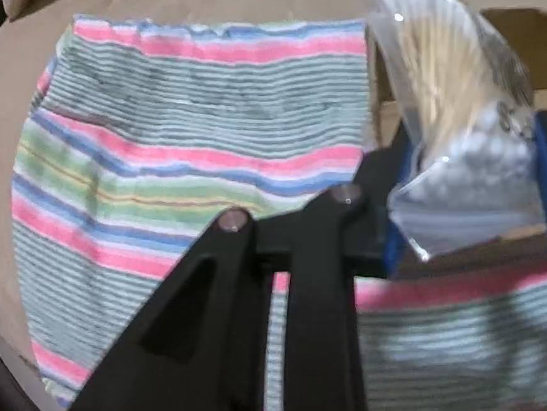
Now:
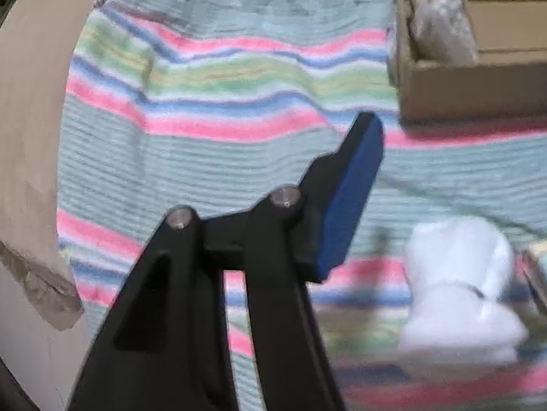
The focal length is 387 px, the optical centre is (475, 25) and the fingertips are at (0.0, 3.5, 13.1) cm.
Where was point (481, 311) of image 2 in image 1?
out of view
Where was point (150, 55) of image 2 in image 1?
[92, 171]
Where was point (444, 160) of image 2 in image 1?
[442, 324]
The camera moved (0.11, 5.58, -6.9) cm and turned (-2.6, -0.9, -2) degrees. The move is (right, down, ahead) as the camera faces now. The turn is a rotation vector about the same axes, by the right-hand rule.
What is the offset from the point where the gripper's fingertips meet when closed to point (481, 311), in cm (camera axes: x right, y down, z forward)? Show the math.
Same point in image 1: out of view, so can't triangulate
Depth by eye ≈ 12.9 cm
Right of the camera ≈ 0.2 cm
Down from the camera ≈ 11.9 cm
Offset = (right, down, depth) - fingertips = (0.2, 11.9, 12.9) - (0.0, 3.5, 13.1) = (0.2, 8.4, -0.2) cm
Would the fingertips close on that exact spot? no
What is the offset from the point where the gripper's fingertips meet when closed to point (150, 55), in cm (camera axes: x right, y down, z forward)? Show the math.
Same point in image 1: (92, 171)
Lens distortion: too large to triangulate
Depth by eye ≈ 22.0 cm
Right of the camera ≈ -25.3 cm
Down from the camera ≈ 2.3 cm
Offset = (right, down, depth) - fingertips = (-25.3, 2.3, 22.0) - (0.0, 3.5, 13.1) = (-25.3, -1.2, 8.9) cm
Would the fingertips close on that exact spot? no
